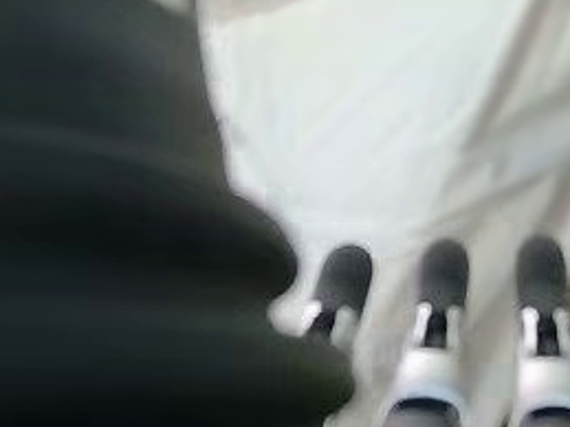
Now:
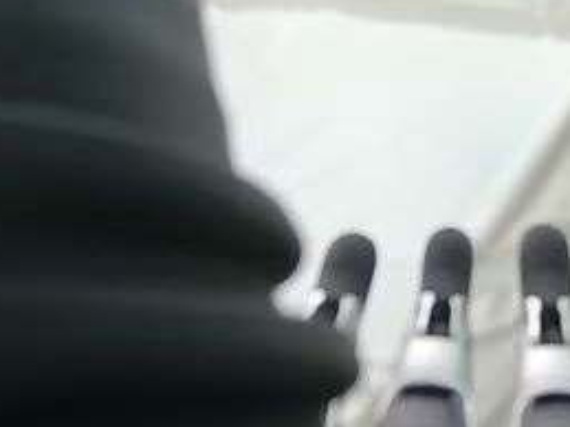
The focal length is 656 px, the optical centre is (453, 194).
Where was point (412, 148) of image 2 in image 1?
[420, 66]
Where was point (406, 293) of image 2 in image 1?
[427, 176]
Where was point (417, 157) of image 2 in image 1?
[424, 71]
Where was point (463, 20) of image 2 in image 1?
out of view
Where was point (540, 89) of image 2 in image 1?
out of view
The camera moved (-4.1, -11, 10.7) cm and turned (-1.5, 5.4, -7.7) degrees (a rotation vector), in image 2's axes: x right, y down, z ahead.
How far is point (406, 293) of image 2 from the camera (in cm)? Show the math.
Same point in image 1: (427, 176)
Lens distortion: small
Corrected for the turn = (427, 176) rotated by (1.5, -5.4, 7.7) degrees = (369, 151)
Parallax in y = 151 - 293 = -142 px
Pixels from centre = 151 - 194 = -43 px
Depth = (focal length · move down - pixels from centre · move ahead) / parallax = (656 · (-11) - (-43) · 10.7) / (-142) = (-7216 - (-460.1)) / (-142) = -6755.9 / (-142) = 47.6 cm
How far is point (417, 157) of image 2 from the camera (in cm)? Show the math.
Same point in image 1: (424, 71)
Lens distortion: small
Corrected for the turn = (424, 71) rotated by (1.5, -5.4, 7.7) degrees = (380, 45)
Parallax in y = 45 - 157 = -112 px
Pixels from centre = 45 - 194 = -149 px
Depth = (focal length · move down - pixels from centre · move ahead) / parallax = (656 · (-11) - (-149) · 10.7) / (-112) = (-7216 - (-1594.3)) / (-112) = -5621.7 / (-112) = 50.2 cm
